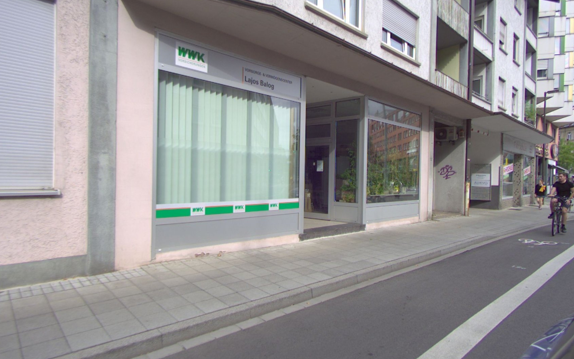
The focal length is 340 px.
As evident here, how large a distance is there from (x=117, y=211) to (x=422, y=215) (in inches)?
370

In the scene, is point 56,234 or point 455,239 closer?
point 56,234

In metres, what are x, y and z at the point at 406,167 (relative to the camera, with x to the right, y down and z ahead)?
(3.63, -0.36, 10.41)

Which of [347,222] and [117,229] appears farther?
[347,222]

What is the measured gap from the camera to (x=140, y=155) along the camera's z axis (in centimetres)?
474

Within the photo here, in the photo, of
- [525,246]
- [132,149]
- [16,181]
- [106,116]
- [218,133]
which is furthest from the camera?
[525,246]

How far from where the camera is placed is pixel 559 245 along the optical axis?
26.7 feet

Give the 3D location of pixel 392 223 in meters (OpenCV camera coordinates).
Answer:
(3.00, 1.21, 9.74)

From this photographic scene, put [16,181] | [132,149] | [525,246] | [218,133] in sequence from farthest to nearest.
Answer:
1. [525,246]
2. [218,133]
3. [132,149]
4. [16,181]

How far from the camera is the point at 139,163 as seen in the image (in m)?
4.76

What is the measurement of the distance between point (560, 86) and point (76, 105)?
108 ft

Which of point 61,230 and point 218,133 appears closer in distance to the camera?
point 61,230

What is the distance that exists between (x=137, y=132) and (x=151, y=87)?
2.24 ft

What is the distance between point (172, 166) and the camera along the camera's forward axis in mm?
5269

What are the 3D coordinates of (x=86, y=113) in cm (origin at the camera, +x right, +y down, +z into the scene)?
(-264, -84, 432)

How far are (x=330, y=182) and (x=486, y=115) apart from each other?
805cm

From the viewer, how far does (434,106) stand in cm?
1144

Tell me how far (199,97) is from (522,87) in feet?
67.4

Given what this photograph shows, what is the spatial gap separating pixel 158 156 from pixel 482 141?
17572 millimetres

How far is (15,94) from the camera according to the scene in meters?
3.83

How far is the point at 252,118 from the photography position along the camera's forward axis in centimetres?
630

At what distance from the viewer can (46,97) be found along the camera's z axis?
408 cm

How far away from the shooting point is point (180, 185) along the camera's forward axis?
17.5 ft
